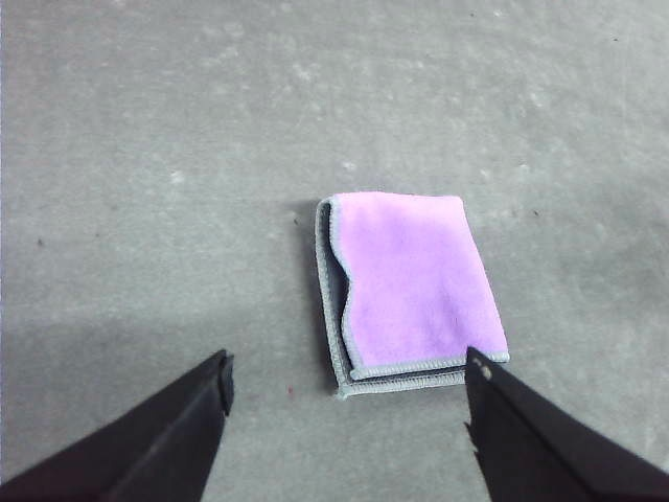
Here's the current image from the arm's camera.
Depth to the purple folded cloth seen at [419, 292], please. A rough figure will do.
The estimated depth of the purple folded cloth seen at [419, 292] from the camera is 13 inches.
